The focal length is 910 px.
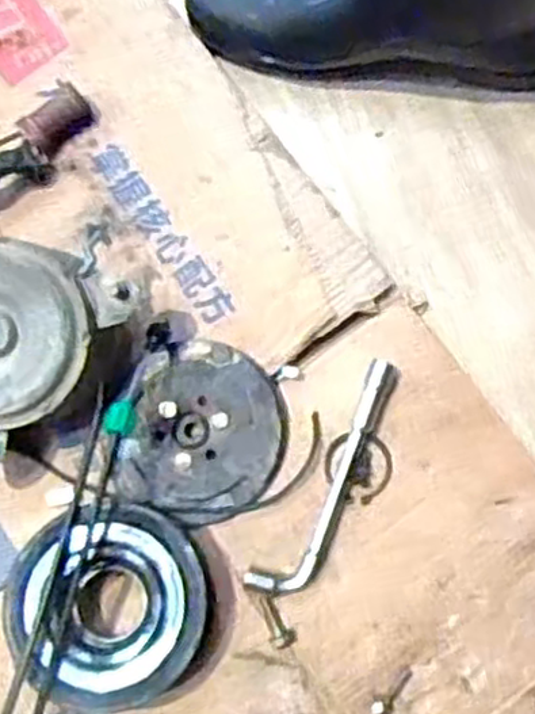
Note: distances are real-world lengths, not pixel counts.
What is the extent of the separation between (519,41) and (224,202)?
198 millimetres

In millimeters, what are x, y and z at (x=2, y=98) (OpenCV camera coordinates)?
(-167, -163, 582)

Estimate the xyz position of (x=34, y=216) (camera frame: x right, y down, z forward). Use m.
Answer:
(-0.141, -0.086, 0.561)

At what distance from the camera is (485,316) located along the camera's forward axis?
543mm

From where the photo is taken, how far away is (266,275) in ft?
1.780

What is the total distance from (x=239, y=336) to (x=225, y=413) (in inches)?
1.86

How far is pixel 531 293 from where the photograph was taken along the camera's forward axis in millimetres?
547

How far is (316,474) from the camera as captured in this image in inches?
20.38

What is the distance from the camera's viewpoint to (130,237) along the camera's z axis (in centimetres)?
55.6

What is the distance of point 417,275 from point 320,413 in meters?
0.108

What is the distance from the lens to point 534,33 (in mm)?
512

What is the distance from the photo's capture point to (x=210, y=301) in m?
0.545

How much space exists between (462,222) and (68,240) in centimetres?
24.3

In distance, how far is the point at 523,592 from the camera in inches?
19.78

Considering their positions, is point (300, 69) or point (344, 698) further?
point (300, 69)

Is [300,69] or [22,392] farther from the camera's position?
[300,69]

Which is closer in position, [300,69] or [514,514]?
[514,514]

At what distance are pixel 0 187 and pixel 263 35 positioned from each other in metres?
0.186

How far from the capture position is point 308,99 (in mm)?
585

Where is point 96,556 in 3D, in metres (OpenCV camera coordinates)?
(-0.090, 0.105, 0.490)

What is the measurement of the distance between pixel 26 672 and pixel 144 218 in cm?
26.2
